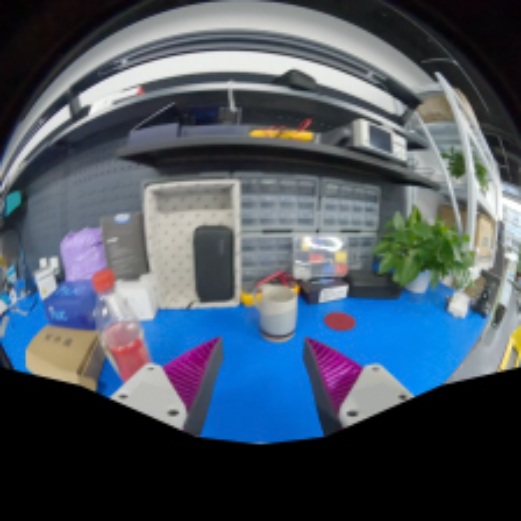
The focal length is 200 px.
Do you know how wide the white cup is (m)?
=> 0.079 metres
What's the span of the white cup along its longest direction (m)?
=> 0.121 metres
Depth comparison between the potted plant and the white cup: which is farther?
=> The potted plant
Tell me which of the blue table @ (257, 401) and the small red disc sits nearer to the lens.
=> The blue table
